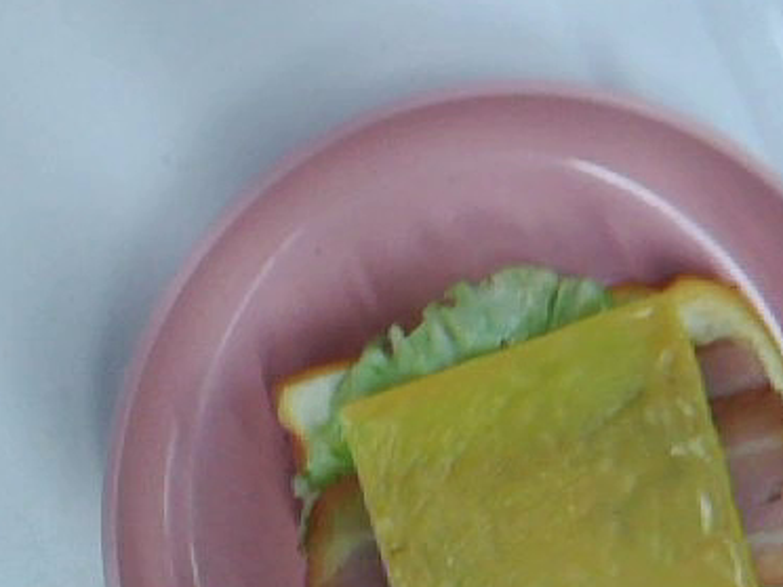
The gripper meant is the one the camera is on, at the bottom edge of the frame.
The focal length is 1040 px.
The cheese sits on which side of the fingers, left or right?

right

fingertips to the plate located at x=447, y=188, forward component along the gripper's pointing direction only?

about 16.9 cm

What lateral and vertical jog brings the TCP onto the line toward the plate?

1.8 cm to the right and 0.0 cm up

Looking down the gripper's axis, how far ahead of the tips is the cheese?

about 11.8 cm

